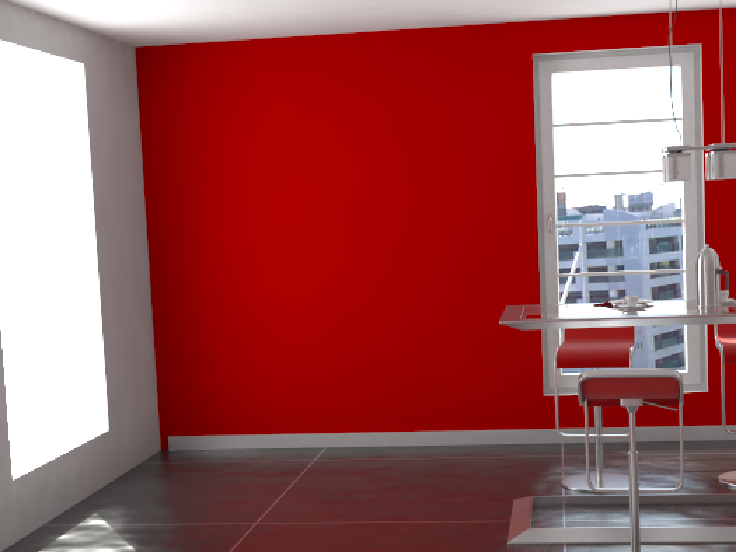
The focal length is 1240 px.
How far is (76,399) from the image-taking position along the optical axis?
723cm

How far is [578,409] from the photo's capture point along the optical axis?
7700 millimetres

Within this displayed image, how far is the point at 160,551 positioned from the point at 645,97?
4068 millimetres

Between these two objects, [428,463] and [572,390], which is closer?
[428,463]

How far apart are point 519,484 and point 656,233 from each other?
6.51ft

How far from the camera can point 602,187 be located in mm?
7716

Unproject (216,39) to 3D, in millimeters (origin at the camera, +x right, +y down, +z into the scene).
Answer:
(-941, -1467, 7824)

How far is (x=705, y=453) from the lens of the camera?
23.7 feet

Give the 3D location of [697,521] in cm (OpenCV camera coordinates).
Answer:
(153, 114, 571)

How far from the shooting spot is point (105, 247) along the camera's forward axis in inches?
288

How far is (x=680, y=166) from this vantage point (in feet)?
18.1

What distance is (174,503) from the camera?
658 centimetres

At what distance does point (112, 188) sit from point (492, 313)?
95.9 inches

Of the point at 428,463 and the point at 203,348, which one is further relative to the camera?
the point at 203,348

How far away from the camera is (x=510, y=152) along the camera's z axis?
7666 mm

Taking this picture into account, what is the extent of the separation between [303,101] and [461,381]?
202cm

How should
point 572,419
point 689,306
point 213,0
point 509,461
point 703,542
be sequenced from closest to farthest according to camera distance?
1. point 703,542
2. point 689,306
3. point 213,0
4. point 509,461
5. point 572,419

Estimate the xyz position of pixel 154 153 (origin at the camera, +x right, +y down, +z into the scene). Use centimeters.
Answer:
(-136, -78, 800)

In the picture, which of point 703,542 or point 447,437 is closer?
point 703,542

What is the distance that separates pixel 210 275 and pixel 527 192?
208cm

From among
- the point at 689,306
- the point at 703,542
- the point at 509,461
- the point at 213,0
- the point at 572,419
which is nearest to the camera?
the point at 703,542

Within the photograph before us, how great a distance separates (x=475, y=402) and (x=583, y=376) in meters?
3.05

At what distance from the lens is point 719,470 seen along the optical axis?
22.2 ft
